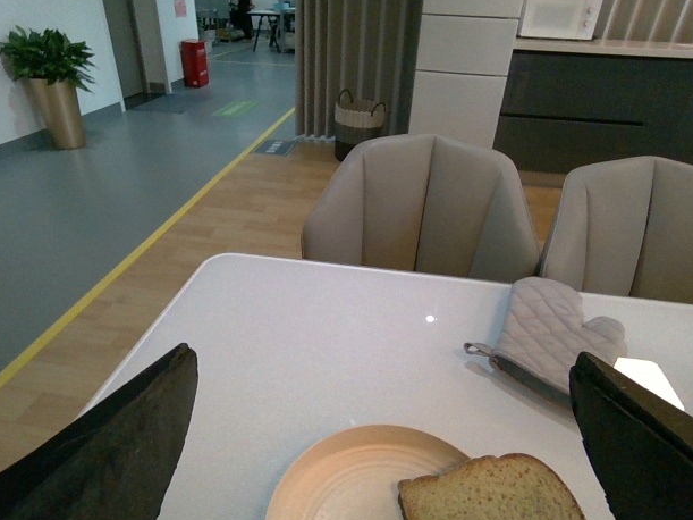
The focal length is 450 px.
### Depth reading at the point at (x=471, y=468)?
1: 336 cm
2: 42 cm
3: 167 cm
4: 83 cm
2

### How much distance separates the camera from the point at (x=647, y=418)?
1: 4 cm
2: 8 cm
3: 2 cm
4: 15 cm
2

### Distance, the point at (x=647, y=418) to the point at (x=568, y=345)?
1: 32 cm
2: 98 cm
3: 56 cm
3

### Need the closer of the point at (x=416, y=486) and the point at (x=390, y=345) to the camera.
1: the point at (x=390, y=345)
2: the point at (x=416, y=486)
2

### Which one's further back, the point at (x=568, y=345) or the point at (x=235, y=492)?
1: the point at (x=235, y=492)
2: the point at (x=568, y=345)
2

